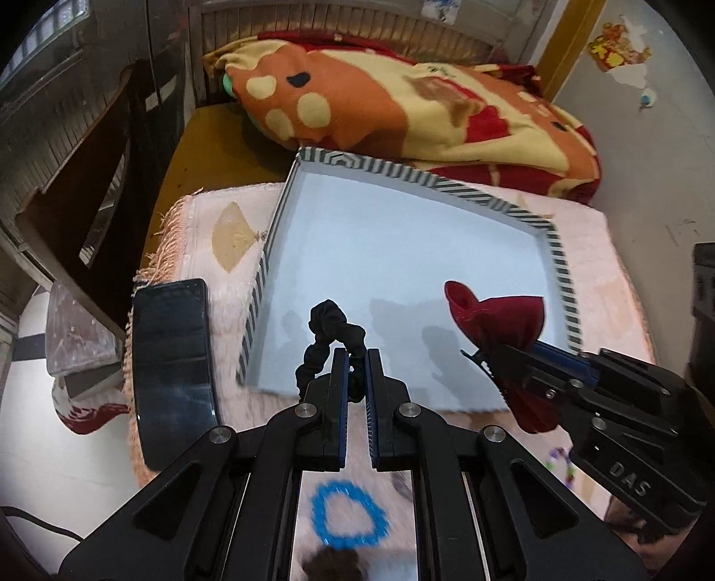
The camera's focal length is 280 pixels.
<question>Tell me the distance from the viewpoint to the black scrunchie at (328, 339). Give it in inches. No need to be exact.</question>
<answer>Approx. 6 inches</answer>
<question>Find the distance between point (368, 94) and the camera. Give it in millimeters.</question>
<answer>Approx. 217 millimeters</answer>
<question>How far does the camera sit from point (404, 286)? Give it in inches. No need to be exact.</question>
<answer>Approx. 10 inches</answer>
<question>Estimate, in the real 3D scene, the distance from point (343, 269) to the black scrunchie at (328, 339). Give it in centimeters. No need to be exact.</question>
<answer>Approx. 11 centimeters</answer>
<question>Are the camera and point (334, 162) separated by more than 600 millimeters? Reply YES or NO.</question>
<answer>NO</answer>
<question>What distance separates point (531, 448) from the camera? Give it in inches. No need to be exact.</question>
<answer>Approx. 8 inches</answer>
